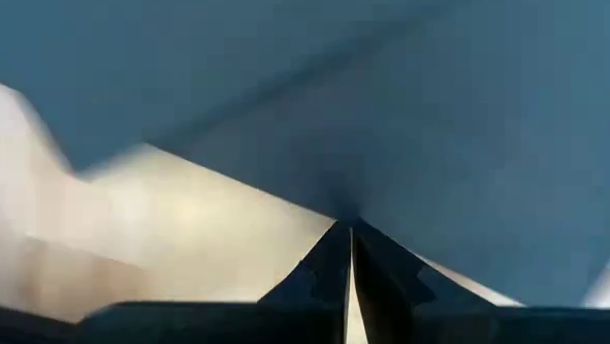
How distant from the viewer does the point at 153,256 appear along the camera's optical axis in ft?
0.421

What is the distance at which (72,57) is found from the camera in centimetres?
10.2

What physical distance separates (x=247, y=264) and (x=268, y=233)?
0.054 ft

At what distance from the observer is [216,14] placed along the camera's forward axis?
9.8 centimetres

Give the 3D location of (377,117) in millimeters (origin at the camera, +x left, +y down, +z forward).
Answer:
(-24, -18, 110)

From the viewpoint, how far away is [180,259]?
12.9 centimetres

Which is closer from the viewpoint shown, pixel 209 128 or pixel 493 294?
pixel 209 128

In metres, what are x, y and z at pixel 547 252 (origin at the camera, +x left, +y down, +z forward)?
(-0.097, 0.032, 0.130)

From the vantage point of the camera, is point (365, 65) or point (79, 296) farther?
point (79, 296)

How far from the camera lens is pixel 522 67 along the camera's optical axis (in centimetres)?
10.5

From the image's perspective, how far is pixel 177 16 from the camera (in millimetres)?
98

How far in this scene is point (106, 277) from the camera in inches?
5.18

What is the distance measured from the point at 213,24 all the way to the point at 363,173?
67 mm

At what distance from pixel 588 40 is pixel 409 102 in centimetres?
5.8

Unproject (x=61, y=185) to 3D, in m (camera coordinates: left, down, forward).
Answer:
(0.086, 0.005, 0.117)

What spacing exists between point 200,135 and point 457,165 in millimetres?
89

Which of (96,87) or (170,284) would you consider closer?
(96,87)

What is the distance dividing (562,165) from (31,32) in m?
0.178

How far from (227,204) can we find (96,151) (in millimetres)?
47

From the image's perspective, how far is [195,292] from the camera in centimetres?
13.5

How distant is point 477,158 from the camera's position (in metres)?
0.115
